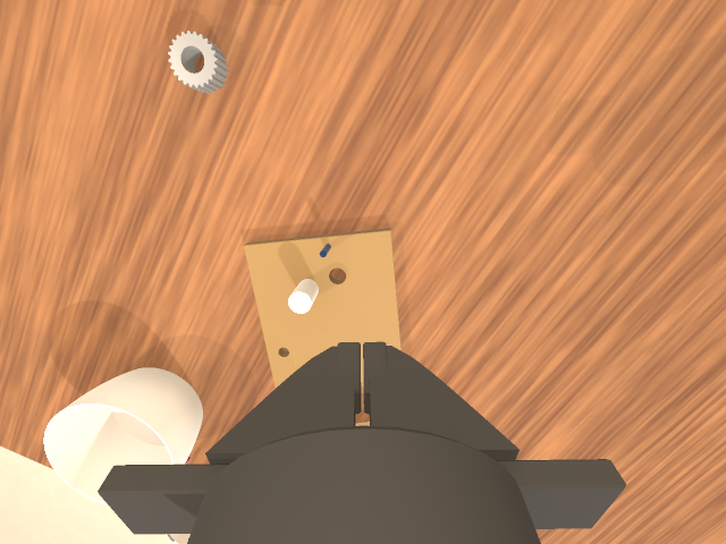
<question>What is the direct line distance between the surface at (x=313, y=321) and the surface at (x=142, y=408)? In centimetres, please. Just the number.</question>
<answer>14.3</answer>
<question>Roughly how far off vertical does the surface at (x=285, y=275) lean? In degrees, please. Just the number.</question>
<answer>90</answer>
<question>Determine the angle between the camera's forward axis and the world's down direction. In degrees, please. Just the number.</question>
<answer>17</answer>
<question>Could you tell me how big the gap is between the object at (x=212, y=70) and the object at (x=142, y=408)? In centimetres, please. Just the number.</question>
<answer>22.8</answer>
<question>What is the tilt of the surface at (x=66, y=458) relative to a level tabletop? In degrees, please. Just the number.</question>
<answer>88</answer>
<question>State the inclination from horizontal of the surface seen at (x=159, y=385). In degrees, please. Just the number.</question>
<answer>80</answer>
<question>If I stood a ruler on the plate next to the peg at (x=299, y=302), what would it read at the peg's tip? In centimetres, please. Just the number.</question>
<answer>2.8</answer>
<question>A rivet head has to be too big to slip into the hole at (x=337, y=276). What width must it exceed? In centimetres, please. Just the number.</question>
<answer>1.3</answer>
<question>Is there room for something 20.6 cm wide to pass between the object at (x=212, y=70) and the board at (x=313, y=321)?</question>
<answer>no</answer>
